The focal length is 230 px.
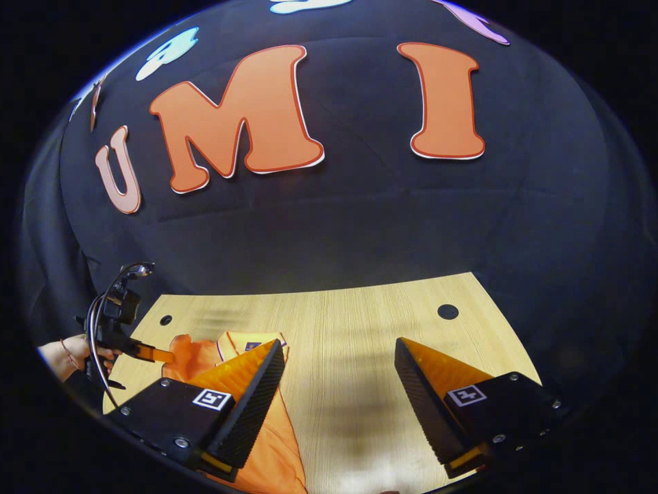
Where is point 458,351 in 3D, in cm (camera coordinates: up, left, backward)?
(-24.0, -26.4, -34.3)

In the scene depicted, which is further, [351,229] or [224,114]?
[351,229]

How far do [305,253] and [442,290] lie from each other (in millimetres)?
373

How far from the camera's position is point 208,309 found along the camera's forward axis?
592mm

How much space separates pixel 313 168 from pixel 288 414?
51.9 centimetres

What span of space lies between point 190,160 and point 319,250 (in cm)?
37.6

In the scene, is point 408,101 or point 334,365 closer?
point 408,101

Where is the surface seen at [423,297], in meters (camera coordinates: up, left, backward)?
(-0.145, -0.241, -0.514)

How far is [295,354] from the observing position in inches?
16.64

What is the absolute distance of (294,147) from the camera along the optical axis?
353 millimetres

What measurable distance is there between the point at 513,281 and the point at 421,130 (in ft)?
2.083

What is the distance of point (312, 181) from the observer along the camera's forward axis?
0.400m

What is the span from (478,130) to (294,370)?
2.170 ft

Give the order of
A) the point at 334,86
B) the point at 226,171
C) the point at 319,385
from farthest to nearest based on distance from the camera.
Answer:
1. the point at 226,171
2. the point at 319,385
3. the point at 334,86

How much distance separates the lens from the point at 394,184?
39.7 centimetres

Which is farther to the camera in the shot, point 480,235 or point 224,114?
point 480,235

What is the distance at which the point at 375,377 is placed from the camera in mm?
341

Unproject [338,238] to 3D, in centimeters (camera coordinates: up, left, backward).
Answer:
(2.2, -2.1, -49.1)

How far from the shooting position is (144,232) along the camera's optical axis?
0.493 m

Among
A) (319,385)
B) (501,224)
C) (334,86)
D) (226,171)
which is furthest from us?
(501,224)

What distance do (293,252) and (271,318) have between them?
20.7cm

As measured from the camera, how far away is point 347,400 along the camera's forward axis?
0.997 feet

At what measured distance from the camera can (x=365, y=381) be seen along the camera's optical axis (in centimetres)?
33.8
